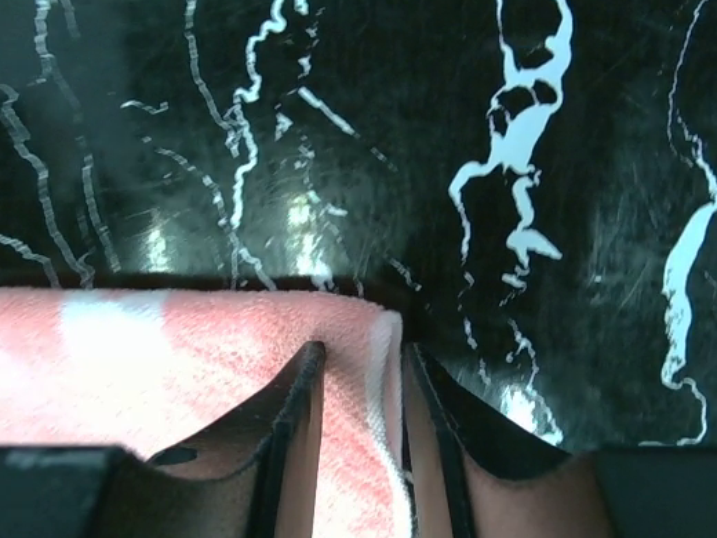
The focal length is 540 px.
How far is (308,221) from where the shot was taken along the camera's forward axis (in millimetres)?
149

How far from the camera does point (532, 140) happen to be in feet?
0.42

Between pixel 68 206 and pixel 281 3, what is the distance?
0.09 m

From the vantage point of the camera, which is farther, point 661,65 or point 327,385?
point 327,385

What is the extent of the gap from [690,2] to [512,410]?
0.352 feet

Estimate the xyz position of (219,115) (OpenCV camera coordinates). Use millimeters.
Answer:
(-37, -41, 146)

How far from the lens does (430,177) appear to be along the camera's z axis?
5.42 inches

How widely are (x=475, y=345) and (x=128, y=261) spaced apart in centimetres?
10.7

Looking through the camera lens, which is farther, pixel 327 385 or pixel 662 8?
pixel 327 385

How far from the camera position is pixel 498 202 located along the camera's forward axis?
0.444 ft

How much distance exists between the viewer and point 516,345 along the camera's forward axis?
14.5cm

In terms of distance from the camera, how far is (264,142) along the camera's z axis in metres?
0.15

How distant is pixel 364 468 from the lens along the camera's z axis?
0.530 ft

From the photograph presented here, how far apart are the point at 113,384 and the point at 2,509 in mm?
154

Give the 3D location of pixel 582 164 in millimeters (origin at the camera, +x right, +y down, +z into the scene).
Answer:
(53, -25, 128)

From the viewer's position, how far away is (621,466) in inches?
1.29

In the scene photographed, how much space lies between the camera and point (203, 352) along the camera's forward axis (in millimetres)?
163

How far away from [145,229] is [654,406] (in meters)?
0.15

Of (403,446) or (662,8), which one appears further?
(403,446)

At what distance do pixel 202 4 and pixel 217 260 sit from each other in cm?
6.8

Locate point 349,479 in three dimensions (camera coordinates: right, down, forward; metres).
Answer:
(-0.003, 0.065, 0.164)
